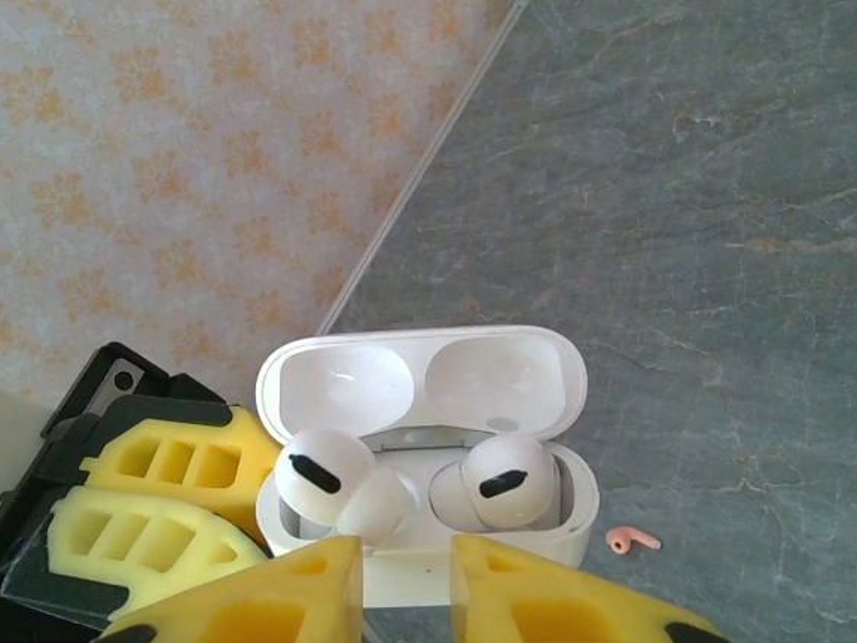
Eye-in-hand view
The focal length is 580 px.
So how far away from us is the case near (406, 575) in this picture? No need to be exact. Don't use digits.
one hundred four millimetres
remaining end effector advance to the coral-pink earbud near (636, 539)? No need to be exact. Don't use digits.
two hundred ten millimetres
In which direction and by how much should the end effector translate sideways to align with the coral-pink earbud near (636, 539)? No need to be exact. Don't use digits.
right by one hundred forty-eight millimetres
